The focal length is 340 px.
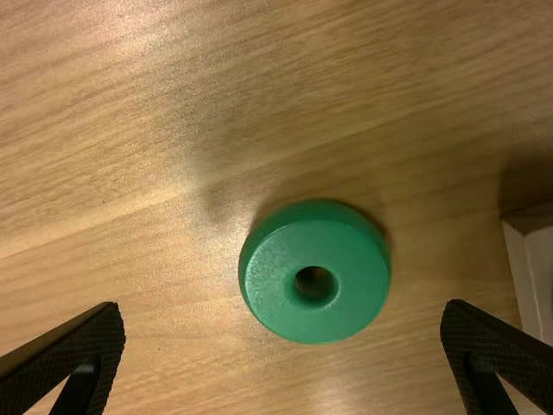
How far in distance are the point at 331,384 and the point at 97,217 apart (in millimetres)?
133

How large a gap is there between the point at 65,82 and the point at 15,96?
0.021 meters

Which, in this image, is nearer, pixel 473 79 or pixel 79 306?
pixel 473 79

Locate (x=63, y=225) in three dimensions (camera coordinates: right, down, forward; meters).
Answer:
(-0.092, 0.008, 0.142)

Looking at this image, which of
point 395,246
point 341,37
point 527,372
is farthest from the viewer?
point 395,246

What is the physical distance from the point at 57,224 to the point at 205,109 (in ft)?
0.269

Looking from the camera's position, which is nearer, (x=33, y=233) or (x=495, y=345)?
(x=495, y=345)

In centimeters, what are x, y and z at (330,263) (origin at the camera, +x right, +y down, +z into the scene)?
(1.8, 2.0, 12.0)

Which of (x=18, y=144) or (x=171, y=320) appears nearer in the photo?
(x=18, y=144)

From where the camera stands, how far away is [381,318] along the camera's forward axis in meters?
0.150

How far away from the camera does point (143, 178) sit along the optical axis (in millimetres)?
134

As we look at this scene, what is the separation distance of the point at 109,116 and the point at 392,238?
0.120m

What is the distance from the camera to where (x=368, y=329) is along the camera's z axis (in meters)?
0.153

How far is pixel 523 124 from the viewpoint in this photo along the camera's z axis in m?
0.120

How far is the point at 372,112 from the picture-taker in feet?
0.398

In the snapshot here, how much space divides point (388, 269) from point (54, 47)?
14.3cm

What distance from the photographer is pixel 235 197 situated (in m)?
0.134

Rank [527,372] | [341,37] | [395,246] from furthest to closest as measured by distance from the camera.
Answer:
[395,246] > [341,37] > [527,372]

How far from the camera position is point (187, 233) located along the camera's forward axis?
0.141m

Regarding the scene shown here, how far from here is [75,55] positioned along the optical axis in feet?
0.390

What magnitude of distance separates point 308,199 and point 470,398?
0.081 m

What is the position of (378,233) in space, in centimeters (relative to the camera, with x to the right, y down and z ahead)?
(3.7, 1.0, 12.6)

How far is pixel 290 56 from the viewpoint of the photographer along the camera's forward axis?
0.116 metres
